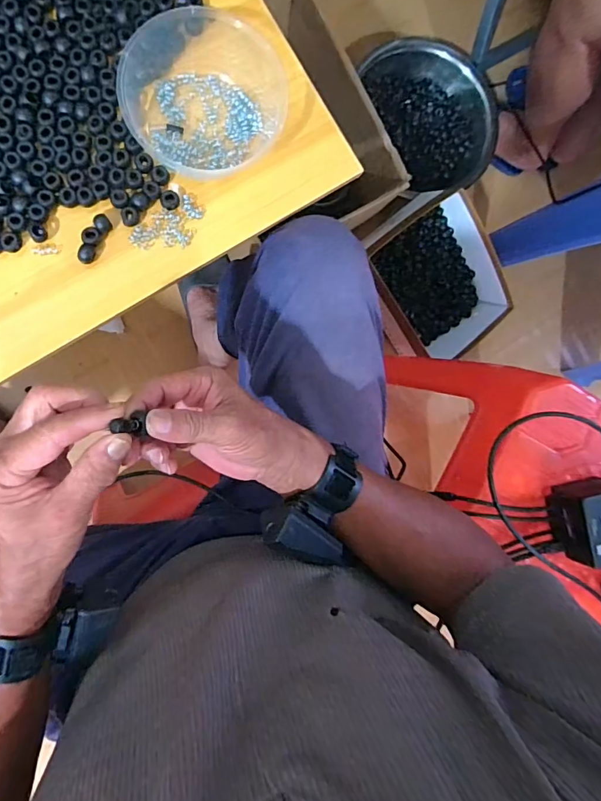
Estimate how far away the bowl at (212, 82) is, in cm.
41.2
